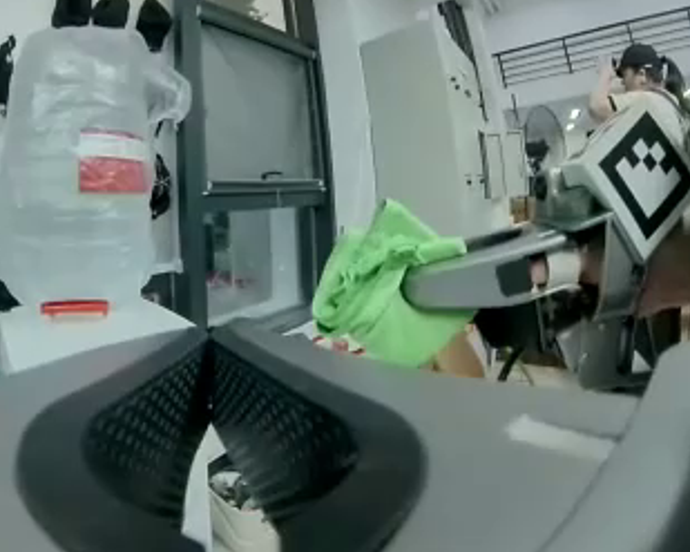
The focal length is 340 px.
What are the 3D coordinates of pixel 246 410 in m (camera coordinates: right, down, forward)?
(-0.026, 0.040, 0.100)

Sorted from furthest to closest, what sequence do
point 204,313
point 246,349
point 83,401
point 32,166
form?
point 204,313 > point 32,166 > point 246,349 > point 83,401

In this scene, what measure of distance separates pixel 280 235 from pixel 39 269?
4.463ft

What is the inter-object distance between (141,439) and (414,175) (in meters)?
1.666

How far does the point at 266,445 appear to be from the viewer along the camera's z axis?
0.317 feet

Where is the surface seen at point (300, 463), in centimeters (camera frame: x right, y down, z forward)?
(-0.8, 4.8, 8.8)

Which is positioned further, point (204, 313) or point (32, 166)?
point (204, 313)

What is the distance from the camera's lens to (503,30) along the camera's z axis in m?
4.656

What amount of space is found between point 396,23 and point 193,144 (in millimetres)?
1883

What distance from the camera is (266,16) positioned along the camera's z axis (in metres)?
1.423

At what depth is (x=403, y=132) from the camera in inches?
62.32

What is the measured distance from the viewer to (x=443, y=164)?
1.562m

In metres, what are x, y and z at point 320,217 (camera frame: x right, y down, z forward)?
(-0.124, -0.309, 1.871)

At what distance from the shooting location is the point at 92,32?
326 mm

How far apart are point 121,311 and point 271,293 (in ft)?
4.052

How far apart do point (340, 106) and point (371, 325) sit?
1679 millimetres

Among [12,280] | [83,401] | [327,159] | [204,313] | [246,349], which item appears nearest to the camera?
[83,401]

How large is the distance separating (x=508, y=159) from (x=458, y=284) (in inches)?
100.83

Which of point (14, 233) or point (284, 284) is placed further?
point (284, 284)

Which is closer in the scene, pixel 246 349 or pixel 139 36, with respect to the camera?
pixel 246 349

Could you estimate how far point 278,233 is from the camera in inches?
66.22

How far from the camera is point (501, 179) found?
2.309 m

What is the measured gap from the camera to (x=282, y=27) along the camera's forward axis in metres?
1.531
